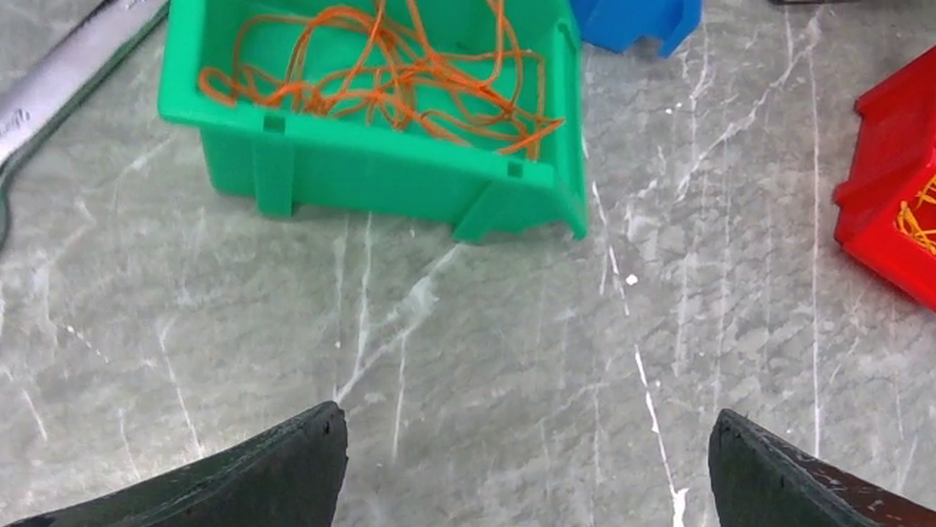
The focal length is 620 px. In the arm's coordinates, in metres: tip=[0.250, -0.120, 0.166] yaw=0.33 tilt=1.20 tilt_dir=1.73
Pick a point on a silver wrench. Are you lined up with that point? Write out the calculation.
Silver wrench: at (2, 136)
Going straight down, the gripper lands at: (406, 464)
Error right in the image ≈ -0.170 m
Error up in the image ≈ 0.120 m
Image right, in the arm's axes = (cos(yaw), sin(yaw)) = (cos(0.33), sin(0.33)) = (0.946, 0.324)
Image up, in the arm's axes = (-sin(yaw), cos(yaw)) = (-0.324, 0.946)
Move = error right × image right + error up × image up = -0.170 × (0.946, 0.324) + 0.120 × (-0.324, 0.946) = (-0.200, 0.058) m
Goal = tip + move = (0.250, -0.120) + (-0.200, 0.058) = (0.050, -0.062) m
Distance to move = √((-0.200)² + 0.058²) = 0.208 m
Lined up (within 0.02 m)? 0.208 ≥ 0.02, so no
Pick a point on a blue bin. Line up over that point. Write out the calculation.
Blue bin: at (606, 29)
Going straight down, the gripper lands at: (406, 464)
Error right in the image ≈ 0.091 m
Error up in the image ≈ 0.254 m
Image right, in the arm's axes = (cos(yaw), sin(yaw)) = (cos(0.33), sin(0.33)) = (0.946, 0.324)
Image up, in the arm's axes = (-sin(yaw), cos(yaw)) = (-0.324, 0.946)
Move = error right × image right + error up × image up = 0.091 × (0.946, 0.324) + 0.254 × (-0.324, 0.946) = (0.004, 0.270) m
Goal = tip + move = (0.250, -0.120) + (0.004, 0.270) = (0.254, 0.150) m
Distance to move = √(0.004² + 0.270²) = 0.270 m
Lined up already (within 0.02 m)? 0.270 ≥ 0.02, so no
